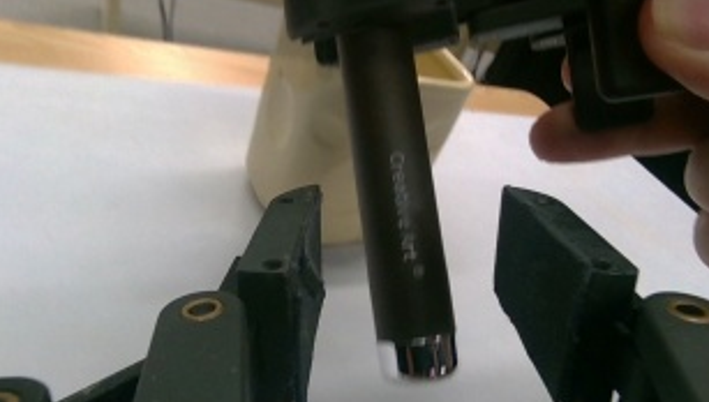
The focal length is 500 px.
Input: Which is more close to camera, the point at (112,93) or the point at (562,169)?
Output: The nearer one is the point at (112,93).
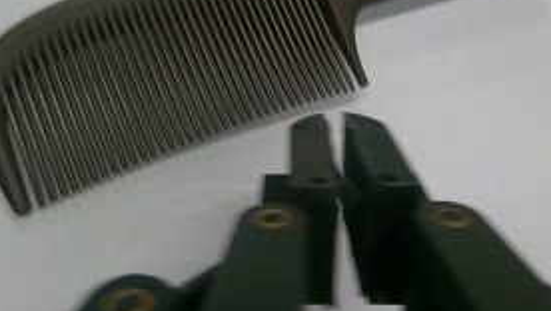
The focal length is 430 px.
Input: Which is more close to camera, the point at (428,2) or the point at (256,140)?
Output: The nearer one is the point at (256,140).
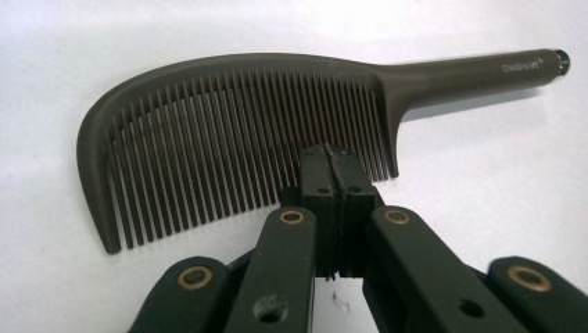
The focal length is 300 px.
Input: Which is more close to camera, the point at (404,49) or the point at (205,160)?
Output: The nearer one is the point at (205,160).
